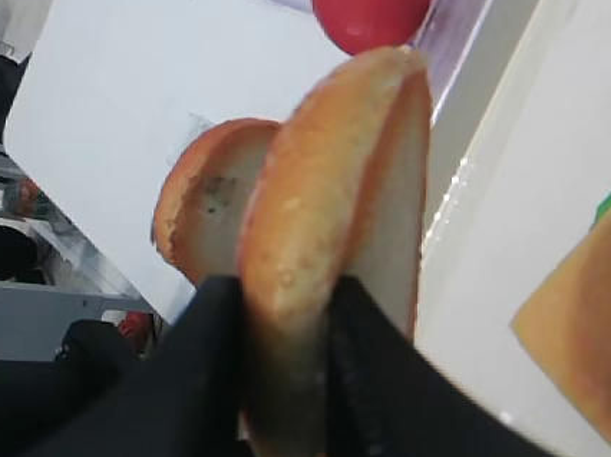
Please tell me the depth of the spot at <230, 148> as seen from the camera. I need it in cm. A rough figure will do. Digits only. 33
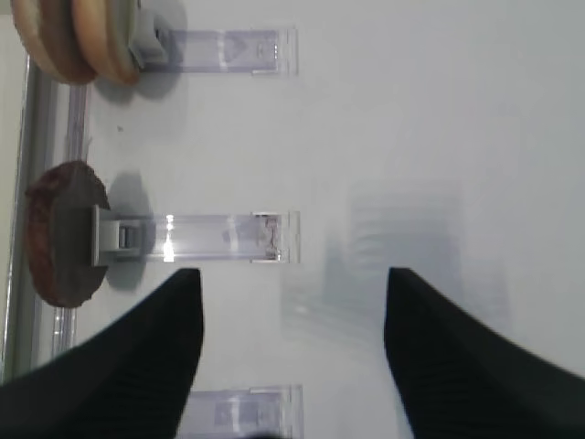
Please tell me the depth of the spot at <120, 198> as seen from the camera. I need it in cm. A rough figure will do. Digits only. 34
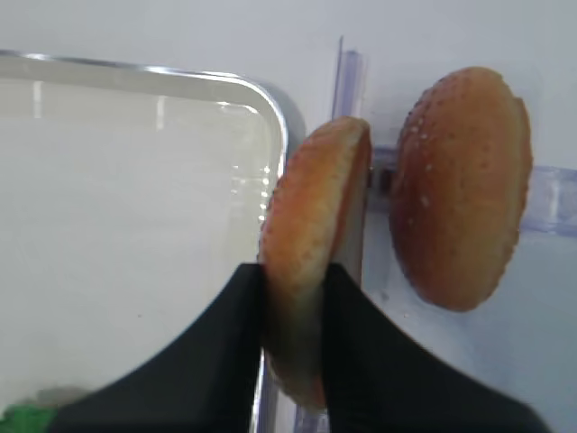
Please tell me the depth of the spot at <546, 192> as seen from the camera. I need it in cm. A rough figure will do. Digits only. 22
